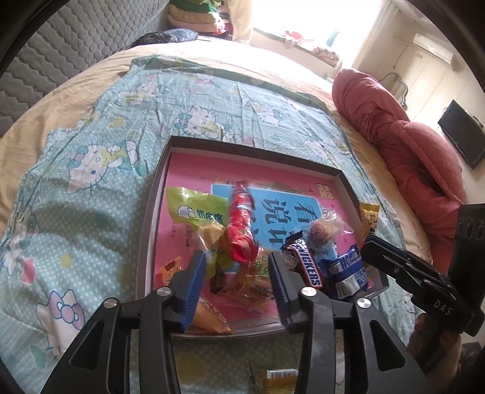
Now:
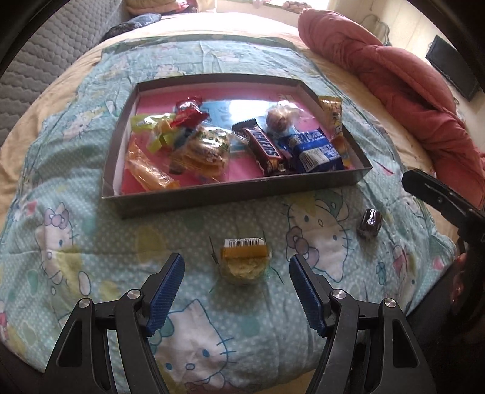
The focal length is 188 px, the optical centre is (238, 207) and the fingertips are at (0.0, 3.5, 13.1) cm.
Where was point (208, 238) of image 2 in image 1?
[247, 363]
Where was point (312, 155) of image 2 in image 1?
[347, 283]
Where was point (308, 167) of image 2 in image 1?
[341, 295]
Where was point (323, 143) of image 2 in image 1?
[358, 268]
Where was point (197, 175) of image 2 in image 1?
[250, 310]
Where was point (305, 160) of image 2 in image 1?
[340, 289]
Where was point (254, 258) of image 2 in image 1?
[289, 384]
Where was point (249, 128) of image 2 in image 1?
[296, 245]
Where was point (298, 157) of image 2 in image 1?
[335, 283]
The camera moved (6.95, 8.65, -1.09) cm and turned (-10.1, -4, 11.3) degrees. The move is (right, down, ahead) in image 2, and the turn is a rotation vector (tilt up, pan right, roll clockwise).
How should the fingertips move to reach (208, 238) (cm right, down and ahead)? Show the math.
Match in image 1: (247, 363)
Lens distortion: too large to triangulate
Depth by eye: about 15.9 cm
Right of the camera = (x - centre x) * depth / focal length = (208 - 238) * 15.9 / 188 = -2.5 cm
Down from the camera = (y - centre y) * depth / focal length = (238 - 207) * 15.9 / 188 = 2.6 cm
From the fingertips = (right, down, depth) - fingertips = (-2.5, 2.6, 15.9) - (0.0, 3.5, 13.1) = (-2.5, -0.9, 2.8) cm
If I closed now, would that point be between the fingertips? no
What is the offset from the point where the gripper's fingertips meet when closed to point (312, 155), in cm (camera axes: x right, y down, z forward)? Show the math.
Match in image 1: (347, 283)
Lens distortion: too large to triangulate
Depth by eye: about 18.6 cm
Right of the camera: about 7.9 cm
Down from the camera: about -5.7 cm
From the fingertips = (right, down, depth) - fingertips = (7.9, -5.7, 18.6) - (0.0, 3.5, 13.1) = (7.9, -9.2, 5.5) cm
If I closed now, would that point be between the fingertips? no
